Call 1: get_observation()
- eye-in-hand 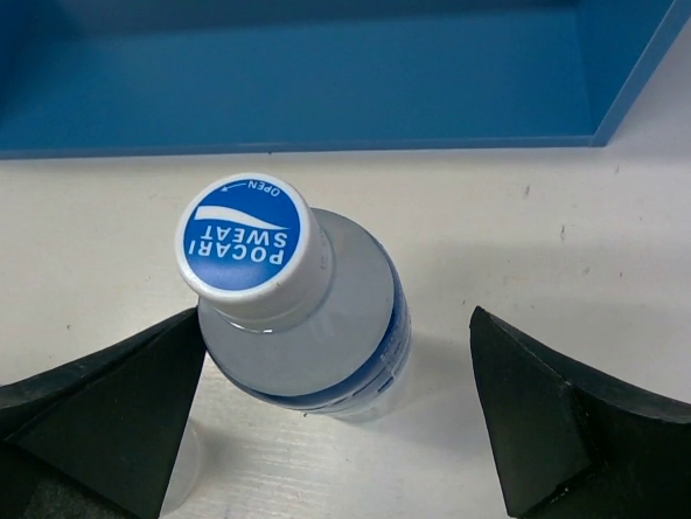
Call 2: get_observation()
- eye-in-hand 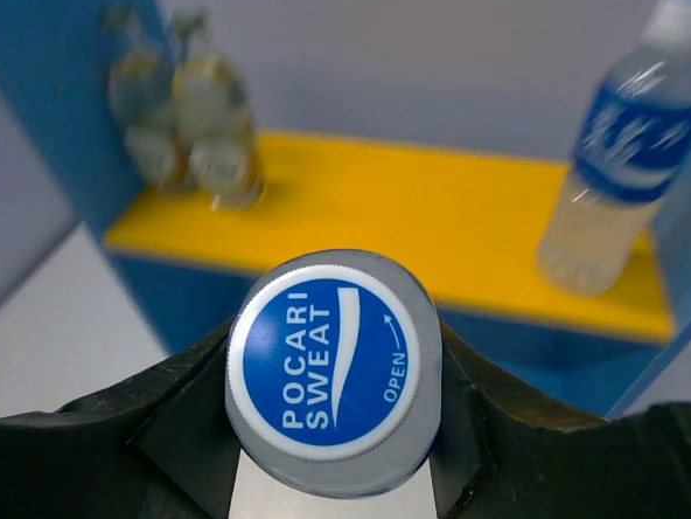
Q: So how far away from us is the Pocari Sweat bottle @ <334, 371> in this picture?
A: 0.096 m
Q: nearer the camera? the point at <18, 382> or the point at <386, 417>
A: the point at <386, 417>
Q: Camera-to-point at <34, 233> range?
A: 0.790 m
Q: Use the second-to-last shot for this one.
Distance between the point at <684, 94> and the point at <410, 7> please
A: 0.215 m
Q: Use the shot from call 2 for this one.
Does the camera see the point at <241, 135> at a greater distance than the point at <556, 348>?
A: no
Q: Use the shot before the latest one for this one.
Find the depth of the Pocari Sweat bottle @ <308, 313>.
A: 0.108 m
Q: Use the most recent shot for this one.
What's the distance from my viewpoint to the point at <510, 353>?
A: 0.603 m
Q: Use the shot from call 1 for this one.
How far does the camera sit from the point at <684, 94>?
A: 0.323 m
